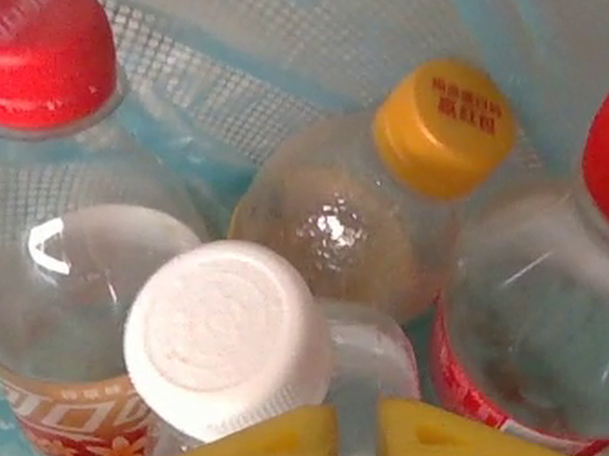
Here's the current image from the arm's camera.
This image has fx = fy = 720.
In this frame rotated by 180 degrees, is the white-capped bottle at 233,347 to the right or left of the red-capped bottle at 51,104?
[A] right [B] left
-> B
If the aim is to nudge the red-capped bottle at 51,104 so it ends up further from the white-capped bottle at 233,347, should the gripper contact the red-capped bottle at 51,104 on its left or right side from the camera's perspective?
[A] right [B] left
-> A
